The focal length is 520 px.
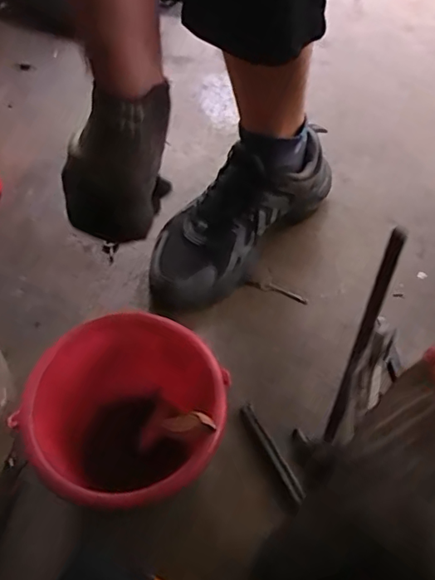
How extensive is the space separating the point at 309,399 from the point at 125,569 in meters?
0.226

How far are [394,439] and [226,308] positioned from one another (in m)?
0.390

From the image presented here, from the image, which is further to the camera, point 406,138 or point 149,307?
point 406,138

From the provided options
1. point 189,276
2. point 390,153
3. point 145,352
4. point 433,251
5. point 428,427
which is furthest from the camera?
point 390,153

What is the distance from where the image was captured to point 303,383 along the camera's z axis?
0.541 m

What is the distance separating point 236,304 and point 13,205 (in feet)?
1.090

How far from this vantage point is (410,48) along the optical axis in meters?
0.889

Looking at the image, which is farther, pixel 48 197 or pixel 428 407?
pixel 48 197

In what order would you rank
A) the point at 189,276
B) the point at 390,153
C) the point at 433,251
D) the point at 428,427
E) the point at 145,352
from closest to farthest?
the point at 428,427 < the point at 145,352 < the point at 189,276 < the point at 433,251 < the point at 390,153

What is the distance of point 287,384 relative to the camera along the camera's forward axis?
54.2cm

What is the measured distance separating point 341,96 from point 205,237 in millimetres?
408

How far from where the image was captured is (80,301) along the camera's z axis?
0.612m

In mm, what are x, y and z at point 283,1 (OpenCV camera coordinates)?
(48, -210, 370)

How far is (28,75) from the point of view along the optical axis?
862 mm

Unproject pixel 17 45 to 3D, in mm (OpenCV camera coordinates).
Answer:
(-347, -427, 912)

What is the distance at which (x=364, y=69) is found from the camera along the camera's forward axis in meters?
0.844

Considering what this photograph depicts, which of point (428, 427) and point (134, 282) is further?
point (134, 282)

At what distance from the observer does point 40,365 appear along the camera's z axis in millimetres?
407

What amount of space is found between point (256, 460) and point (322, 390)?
0.098 meters

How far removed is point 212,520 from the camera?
1.559 feet

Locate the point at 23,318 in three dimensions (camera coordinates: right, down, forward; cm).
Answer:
(-21.7, 3.1, 59.8)

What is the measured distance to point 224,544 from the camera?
0.465 m

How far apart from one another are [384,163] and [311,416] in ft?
1.373
